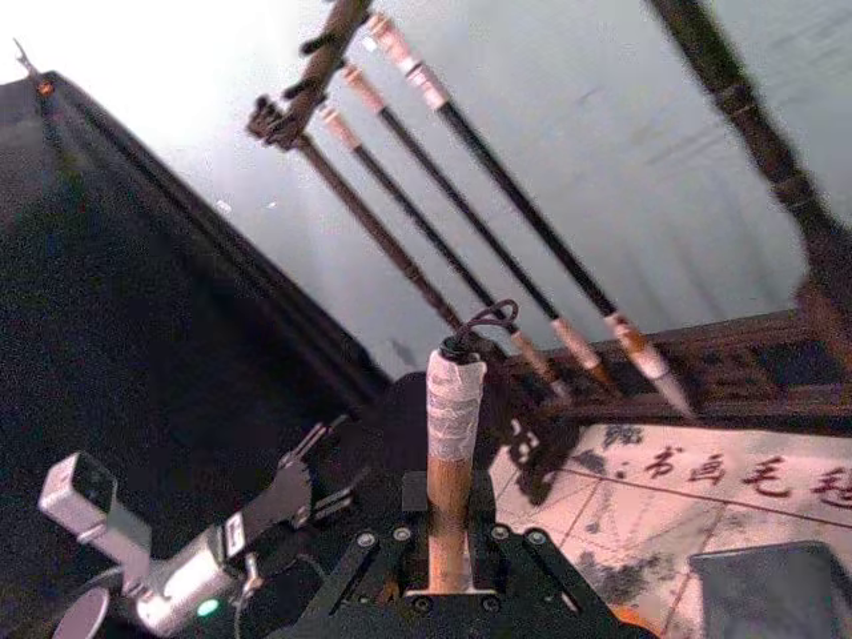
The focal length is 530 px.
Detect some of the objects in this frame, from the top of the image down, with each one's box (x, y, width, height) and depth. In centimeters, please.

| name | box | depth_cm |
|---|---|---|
| calligraphy practice mat | [491, 425, 361, 214] | 34.8 |
| orange object | [610, 606, 50, 30] | 27.0 |

